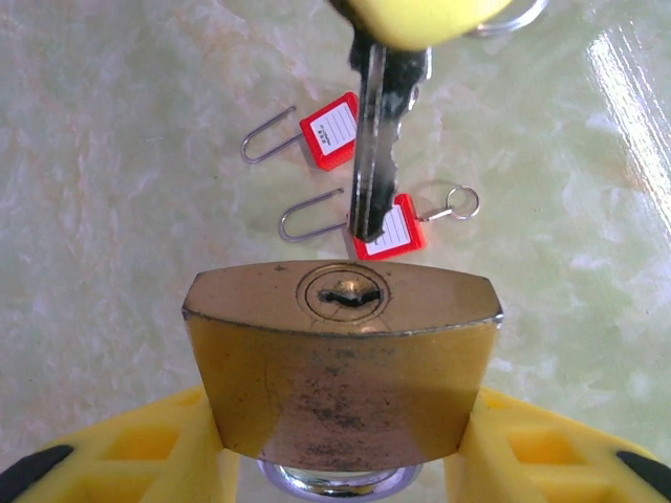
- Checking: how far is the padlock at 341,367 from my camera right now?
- about 6.0 centimeters
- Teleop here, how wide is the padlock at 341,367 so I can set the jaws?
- about 4.6 centimeters
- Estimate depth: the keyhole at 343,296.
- about 6.3 centimeters
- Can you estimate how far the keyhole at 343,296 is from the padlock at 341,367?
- about 1.0 centimeters
